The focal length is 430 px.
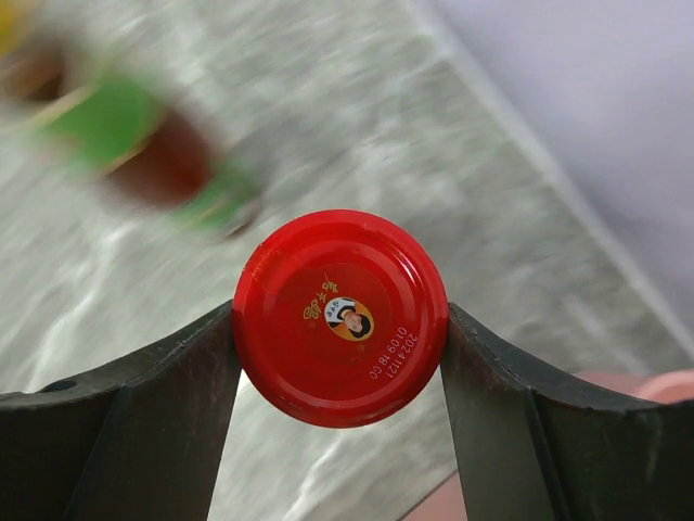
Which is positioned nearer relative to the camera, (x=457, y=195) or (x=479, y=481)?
(x=479, y=481)

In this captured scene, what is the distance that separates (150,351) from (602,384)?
0.213 metres

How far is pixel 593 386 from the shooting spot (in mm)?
76

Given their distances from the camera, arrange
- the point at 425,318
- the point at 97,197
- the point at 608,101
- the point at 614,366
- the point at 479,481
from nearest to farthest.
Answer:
the point at 479,481, the point at 425,318, the point at 608,101, the point at 614,366, the point at 97,197

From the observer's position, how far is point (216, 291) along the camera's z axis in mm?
265

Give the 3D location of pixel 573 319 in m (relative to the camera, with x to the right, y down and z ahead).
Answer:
(0.132, 0.037, 0.257)

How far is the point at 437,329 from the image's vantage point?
4.95 inches

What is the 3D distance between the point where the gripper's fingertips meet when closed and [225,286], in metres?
0.139

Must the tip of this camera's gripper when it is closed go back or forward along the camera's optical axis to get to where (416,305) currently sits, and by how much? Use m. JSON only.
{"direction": "back", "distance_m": 0.023}

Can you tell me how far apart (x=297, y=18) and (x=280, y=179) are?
112 millimetres

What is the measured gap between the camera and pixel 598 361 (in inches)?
10.01

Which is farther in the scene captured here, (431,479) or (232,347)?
(431,479)

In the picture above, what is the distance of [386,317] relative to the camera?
12.7 centimetres

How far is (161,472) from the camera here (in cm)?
8.4

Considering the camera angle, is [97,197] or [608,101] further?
[97,197]

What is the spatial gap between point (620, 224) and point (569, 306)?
6.4 cm

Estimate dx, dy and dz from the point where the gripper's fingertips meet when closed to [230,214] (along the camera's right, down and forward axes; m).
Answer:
(-0.062, -0.042, 0.080)

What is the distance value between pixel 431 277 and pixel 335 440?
0.542 ft

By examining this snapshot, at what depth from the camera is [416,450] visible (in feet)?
0.823

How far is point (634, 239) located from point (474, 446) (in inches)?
9.11

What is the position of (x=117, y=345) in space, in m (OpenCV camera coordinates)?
(-0.147, 0.054, 0.263)

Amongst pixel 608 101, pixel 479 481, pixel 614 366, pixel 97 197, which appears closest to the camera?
pixel 479 481

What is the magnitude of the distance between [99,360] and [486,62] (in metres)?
0.315

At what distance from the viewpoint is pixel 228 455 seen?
25.3cm

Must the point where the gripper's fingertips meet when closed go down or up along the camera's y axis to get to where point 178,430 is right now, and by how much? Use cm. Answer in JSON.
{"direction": "down", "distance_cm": 1.9}

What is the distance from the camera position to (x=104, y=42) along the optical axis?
0.287m

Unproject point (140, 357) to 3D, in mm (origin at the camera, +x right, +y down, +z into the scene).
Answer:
(-47, 22, 94)
